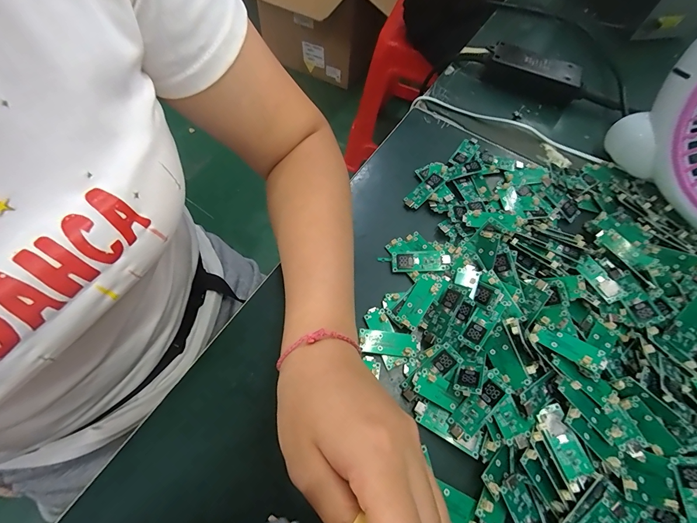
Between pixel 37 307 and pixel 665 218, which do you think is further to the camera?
pixel 665 218

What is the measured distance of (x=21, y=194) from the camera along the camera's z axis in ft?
0.463

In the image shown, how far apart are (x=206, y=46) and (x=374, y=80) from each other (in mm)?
979

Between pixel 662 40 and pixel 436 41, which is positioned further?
pixel 436 41

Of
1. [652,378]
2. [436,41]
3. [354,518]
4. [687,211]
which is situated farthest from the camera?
[436,41]

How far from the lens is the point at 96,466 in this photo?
1.101 ft

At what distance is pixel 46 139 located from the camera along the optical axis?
14.1 cm

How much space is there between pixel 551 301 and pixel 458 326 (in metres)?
0.074

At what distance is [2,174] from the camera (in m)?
0.135

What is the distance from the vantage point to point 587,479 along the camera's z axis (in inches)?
8.42

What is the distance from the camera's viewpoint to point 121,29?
0.519 ft

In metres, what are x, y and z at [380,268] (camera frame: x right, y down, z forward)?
(0.030, 0.007, 0.307)

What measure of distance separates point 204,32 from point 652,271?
0.388 m

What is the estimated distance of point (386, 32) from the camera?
94.2 cm

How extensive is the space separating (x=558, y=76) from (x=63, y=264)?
0.518 m

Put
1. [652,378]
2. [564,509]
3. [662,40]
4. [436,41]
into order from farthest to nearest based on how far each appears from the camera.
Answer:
[436,41] > [662,40] > [652,378] > [564,509]

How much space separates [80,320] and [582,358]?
32.4cm

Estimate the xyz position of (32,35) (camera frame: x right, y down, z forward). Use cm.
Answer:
(-12.3, -8.8, 12.9)

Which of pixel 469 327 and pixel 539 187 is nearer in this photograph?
pixel 469 327

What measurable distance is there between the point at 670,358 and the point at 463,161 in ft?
0.809

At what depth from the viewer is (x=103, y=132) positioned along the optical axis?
0.514 ft

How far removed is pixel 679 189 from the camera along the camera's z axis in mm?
332

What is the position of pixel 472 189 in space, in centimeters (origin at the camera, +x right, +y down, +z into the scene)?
(12.9, -7.5, 34.3)
